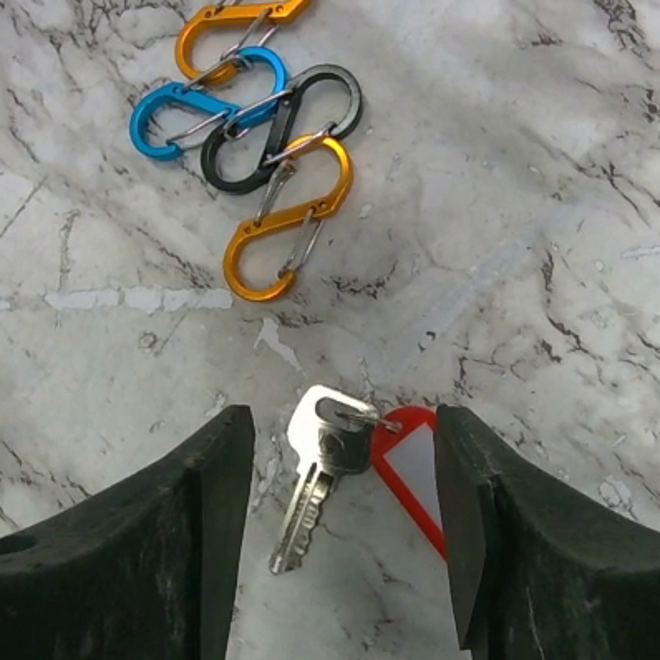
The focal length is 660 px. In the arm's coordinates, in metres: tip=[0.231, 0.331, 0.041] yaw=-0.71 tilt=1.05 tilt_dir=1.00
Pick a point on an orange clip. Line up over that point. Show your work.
Orange clip: pixel (216, 15)
Going straight down, the gripper lands at: (370, 421)
Offset right in the image ≈ -0.044 m
Offset up in the image ≈ 0.122 m
Image right, in the arm's axes = (cos(yaw), sin(yaw)) = (cos(-0.71), sin(-0.71)) = (0.758, -0.652)
Image up, in the arm's axes = (-sin(yaw), cos(yaw)) = (0.652, 0.758)
Move = offset right × image right + offset up × image up = -0.044 × (0.758, -0.652) + 0.122 × (0.652, 0.758) = (0.046, 0.121) m
Target = tip + move = (0.231, 0.331) + (0.046, 0.121) = (0.277, 0.452) m
Distance to move = √(0.046² + 0.121²) = 0.129 m
Lined up already (within 0.02 m)? 0.129 ≥ 0.02, so no
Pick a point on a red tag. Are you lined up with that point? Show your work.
Red tag: pixel (400, 455)
Going straight down, the gripper lands at: (370, 421)
Offset right in the image ≈ 0.008 m
Offset up in the image ≈ -0.010 m
Image right, in the arm's axes = (cos(yaw), sin(yaw)) = (cos(-0.71), sin(-0.71)) = (0.758, -0.652)
Image up, in the arm's axes = (-sin(yaw), cos(yaw)) = (0.652, 0.758)
Move = offset right × image right + offset up × image up = 0.008 × (0.758, -0.652) + (-0.010) × (0.652, 0.758) = (0.000, -0.013) m
Target = tip + move = (0.231, 0.331) + (0.000, -0.013) = (0.231, 0.318) m
Distance to move = √(0.000² + (-0.013)²) = 0.013 m
Lined up (within 0.02 m)? 0.013 < 0.02, so yes
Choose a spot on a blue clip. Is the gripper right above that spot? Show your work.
Blue clip: pixel (183, 95)
Going straight down, the gripper lands at: (370, 421)
Offset right in the image ≈ -0.054 m
Offset up in the image ≈ 0.097 m
Image right, in the arm's axes = (cos(yaw), sin(yaw)) = (cos(-0.71), sin(-0.71)) = (0.758, -0.652)
Image up, in the arm's axes = (-sin(yaw), cos(yaw)) = (0.652, 0.758)
Move = offset right × image right + offset up × image up = -0.054 × (0.758, -0.652) + 0.097 × (0.652, 0.758) = (0.022, 0.109) m
Target = tip + move = (0.231, 0.331) + (0.022, 0.109) = (0.253, 0.440) m
Distance to move = √(0.022² + 0.109²) = 0.111 m
Lined up (within 0.02 m)? 0.111 ≥ 0.02, so no
